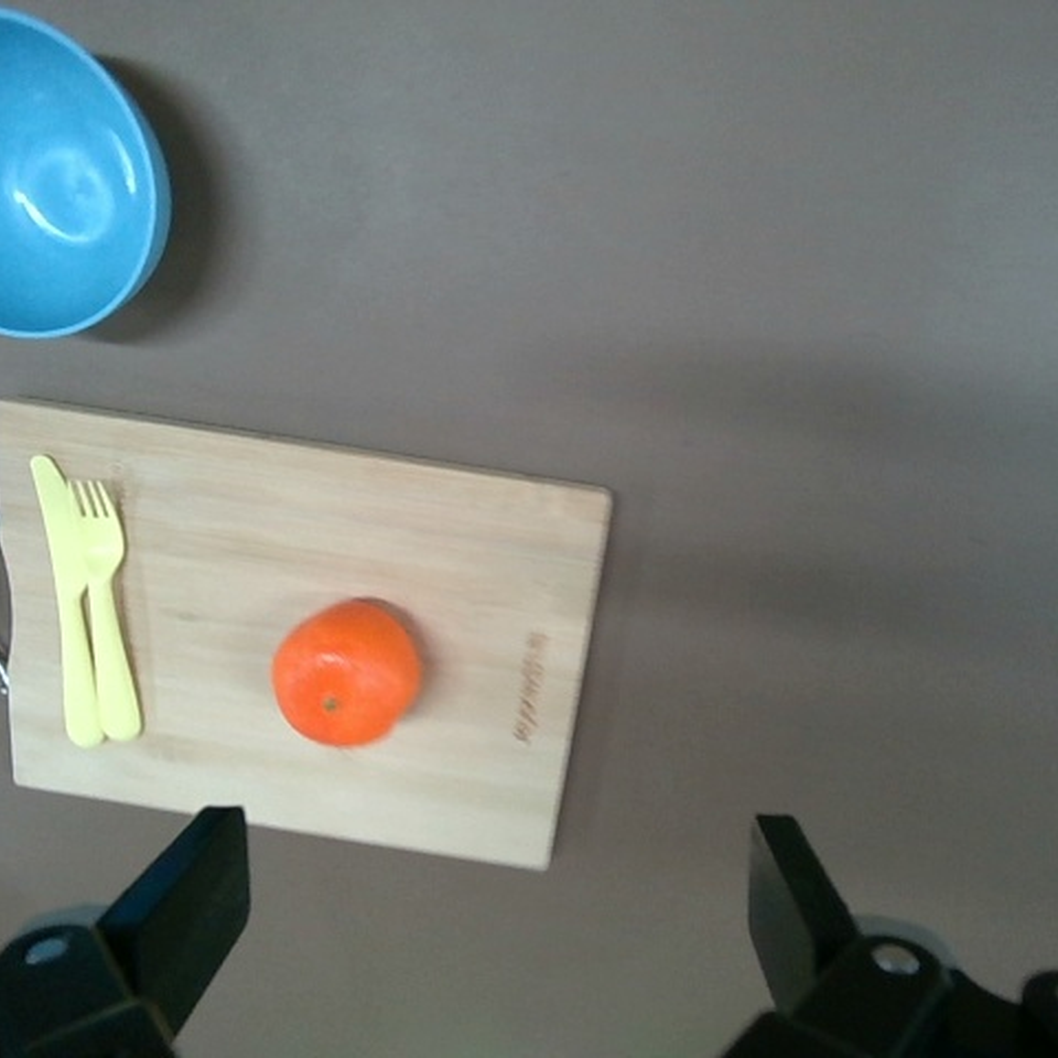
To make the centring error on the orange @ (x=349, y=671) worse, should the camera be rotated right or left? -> right
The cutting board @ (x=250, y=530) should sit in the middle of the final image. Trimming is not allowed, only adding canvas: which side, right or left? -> left
